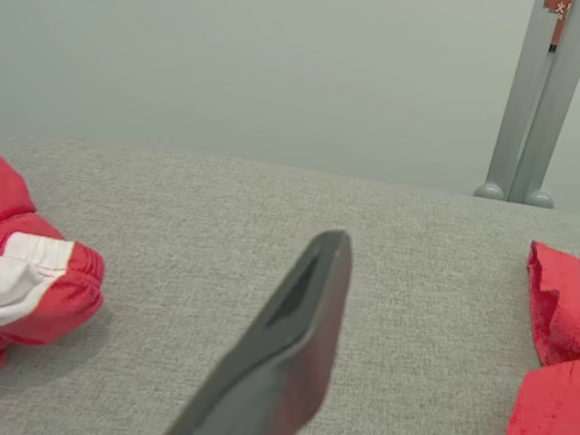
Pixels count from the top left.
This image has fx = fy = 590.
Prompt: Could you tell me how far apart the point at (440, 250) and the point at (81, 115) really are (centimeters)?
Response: 55.5cm.

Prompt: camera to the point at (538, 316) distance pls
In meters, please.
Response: 0.286m.

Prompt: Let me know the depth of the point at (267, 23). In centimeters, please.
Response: 67.0cm.

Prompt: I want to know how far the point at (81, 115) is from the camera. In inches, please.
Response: 30.2in.

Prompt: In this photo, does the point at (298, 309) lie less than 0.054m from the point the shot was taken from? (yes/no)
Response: No.

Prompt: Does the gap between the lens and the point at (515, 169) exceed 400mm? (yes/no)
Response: Yes.

